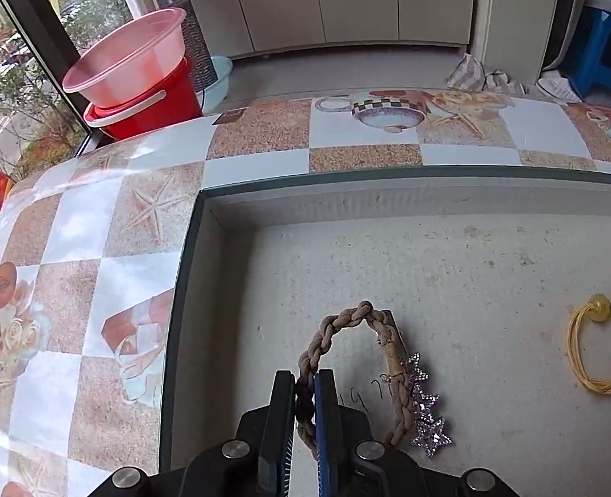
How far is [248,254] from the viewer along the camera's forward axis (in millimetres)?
178

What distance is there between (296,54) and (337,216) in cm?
143.4

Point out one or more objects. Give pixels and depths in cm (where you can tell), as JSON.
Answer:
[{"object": "shallow rectangular tray", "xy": [475, 197], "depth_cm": 16.0}, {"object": "braided brown rope bracelet", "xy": [349, 323]}, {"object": "sparkly star-shaped clip", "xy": [429, 414], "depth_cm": 12.2}]

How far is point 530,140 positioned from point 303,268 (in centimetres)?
17.2

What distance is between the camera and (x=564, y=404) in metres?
0.113

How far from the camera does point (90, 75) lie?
844mm

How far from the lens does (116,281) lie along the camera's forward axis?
7.44 inches

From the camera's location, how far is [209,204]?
0.167 m

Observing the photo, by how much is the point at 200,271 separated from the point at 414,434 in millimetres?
115

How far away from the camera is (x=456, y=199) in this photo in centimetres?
16.3

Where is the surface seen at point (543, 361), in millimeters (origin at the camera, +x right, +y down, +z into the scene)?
(107, 47, 126)

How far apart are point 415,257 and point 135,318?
150mm

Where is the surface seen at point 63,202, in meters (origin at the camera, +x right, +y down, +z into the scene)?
(-0.191, -0.042, 0.231)

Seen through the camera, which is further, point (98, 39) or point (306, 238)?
point (98, 39)

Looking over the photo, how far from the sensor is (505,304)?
0.469 ft

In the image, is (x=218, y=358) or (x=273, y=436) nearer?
(x=273, y=436)

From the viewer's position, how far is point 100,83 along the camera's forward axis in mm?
695

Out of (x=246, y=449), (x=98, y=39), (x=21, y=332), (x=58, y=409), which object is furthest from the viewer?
(x=98, y=39)
